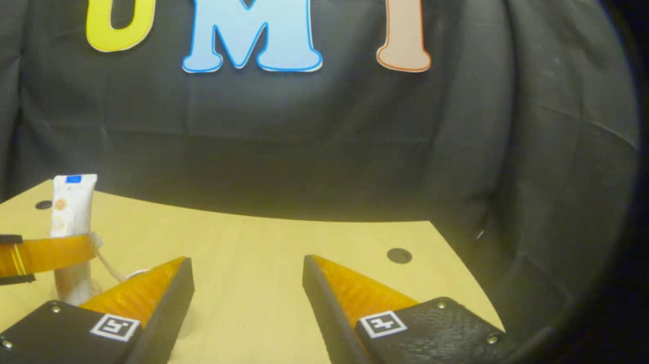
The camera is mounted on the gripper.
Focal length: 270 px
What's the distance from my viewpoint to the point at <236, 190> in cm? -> 68.8 cm.
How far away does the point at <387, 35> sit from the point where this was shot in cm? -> 52.3 cm.
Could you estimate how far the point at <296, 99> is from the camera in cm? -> 59.3 cm.
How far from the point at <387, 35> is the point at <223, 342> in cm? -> 72.9 cm.
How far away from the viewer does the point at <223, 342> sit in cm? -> 27.0 cm.
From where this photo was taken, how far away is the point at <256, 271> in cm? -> 42.5 cm.
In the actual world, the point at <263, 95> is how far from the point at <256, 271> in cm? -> 44.9 cm.
